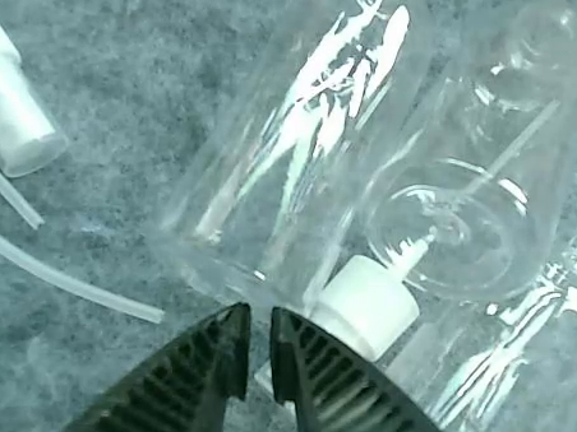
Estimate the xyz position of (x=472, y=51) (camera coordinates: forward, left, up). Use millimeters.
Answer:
(187, -60, 54)

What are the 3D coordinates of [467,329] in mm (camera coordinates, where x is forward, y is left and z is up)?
(158, -49, -31)

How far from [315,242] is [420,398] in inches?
1.92

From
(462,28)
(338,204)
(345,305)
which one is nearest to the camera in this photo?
(345,305)

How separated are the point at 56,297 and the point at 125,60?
0.213ft

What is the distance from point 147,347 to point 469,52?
13.4 cm

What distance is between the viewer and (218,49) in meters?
0.164

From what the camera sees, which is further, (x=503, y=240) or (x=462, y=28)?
(x=462, y=28)

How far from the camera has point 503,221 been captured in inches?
6.45

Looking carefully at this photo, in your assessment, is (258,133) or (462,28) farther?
(462,28)

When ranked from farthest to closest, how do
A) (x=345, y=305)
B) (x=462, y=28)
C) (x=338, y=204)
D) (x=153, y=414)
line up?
(x=462, y=28) → (x=338, y=204) → (x=345, y=305) → (x=153, y=414)

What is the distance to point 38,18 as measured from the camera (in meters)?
0.153

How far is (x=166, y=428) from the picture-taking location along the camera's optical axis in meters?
0.088

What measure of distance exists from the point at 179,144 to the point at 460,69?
0.306 ft

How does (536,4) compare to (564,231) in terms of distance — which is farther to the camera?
(536,4)

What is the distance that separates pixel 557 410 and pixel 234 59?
13.3 centimetres

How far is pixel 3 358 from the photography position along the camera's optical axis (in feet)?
0.421

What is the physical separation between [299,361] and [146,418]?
2.8 cm

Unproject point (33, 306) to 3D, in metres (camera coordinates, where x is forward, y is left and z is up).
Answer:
(0.133, 0.058, -0.021)

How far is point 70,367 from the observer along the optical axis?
0.131 meters

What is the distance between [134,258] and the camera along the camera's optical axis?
0.142 metres

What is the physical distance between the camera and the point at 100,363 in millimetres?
133

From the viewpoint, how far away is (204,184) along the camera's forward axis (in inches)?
5.95
